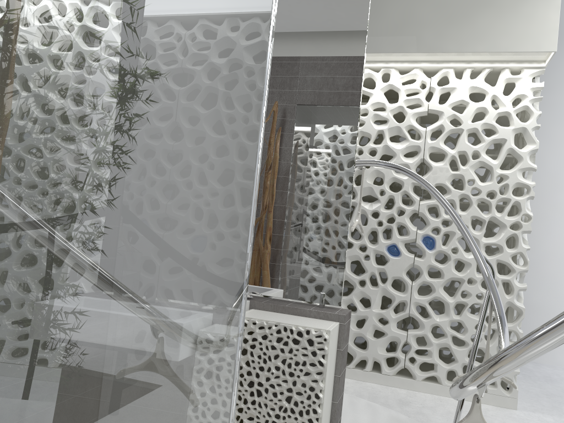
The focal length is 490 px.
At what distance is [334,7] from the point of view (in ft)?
9.02

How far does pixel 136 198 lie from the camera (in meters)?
0.64

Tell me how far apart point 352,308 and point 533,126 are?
2856mm

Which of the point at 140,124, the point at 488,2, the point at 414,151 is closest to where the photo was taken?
the point at 140,124

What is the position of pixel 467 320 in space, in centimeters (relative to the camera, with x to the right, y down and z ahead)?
(172, 101, 453)

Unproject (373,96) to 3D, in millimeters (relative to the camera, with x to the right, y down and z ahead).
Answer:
(918, -1157, 4920)

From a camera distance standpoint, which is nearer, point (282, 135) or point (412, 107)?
point (282, 135)

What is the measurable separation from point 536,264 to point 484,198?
2.52 m

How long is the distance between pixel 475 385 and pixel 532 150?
11.8 ft

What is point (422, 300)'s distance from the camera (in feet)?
15.3

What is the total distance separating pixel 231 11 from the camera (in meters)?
0.87

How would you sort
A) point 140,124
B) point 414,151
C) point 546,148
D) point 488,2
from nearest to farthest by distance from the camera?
1. point 140,124
2. point 488,2
3. point 414,151
4. point 546,148

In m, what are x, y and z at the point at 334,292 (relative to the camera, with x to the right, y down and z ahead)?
(0.29, 0.44, 2.65)

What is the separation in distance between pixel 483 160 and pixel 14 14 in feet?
15.3

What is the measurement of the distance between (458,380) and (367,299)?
4.38 m

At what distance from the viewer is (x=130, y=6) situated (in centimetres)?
59

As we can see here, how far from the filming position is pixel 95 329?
0.58 metres

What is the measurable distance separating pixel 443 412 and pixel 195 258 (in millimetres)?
3973

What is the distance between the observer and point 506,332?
2.89m

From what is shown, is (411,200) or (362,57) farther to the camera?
(411,200)

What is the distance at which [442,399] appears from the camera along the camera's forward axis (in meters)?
4.47

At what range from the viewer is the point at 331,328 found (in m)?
2.32

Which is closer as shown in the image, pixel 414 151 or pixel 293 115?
pixel 293 115
